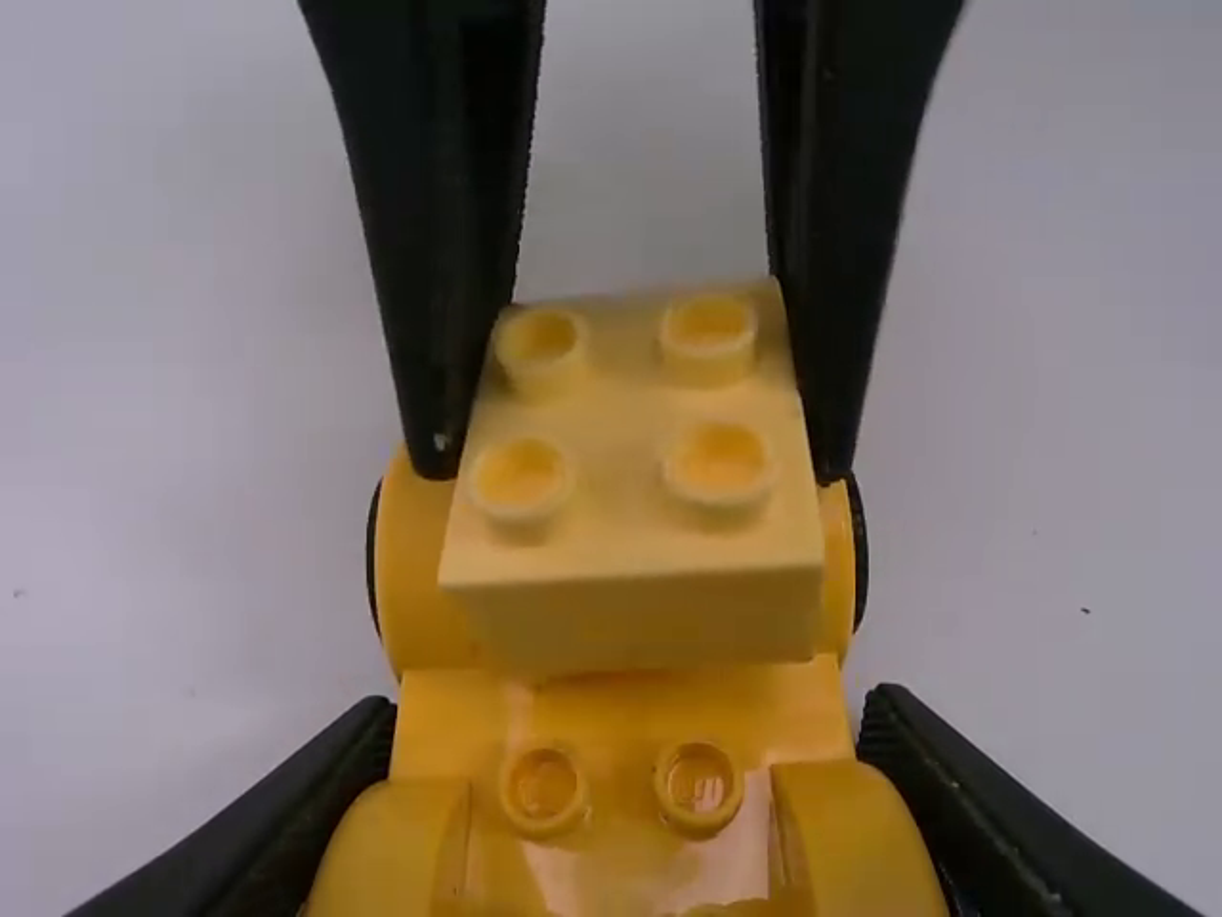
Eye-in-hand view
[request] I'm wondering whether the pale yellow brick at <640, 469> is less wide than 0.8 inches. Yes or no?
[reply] no
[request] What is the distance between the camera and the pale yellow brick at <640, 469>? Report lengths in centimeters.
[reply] 6.7 centimeters
